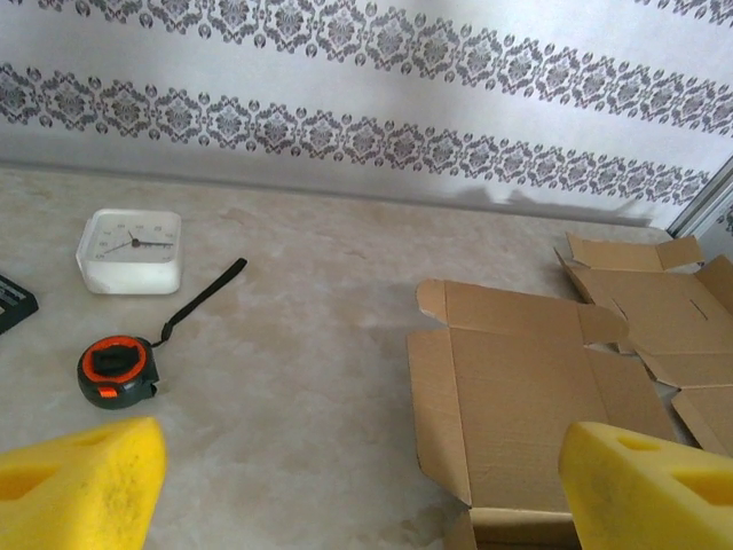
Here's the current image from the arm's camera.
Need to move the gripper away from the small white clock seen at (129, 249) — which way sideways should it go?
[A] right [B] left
[A]
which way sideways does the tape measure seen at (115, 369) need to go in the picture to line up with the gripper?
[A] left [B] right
[B]
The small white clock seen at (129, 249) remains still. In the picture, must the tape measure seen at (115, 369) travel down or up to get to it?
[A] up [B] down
[A]
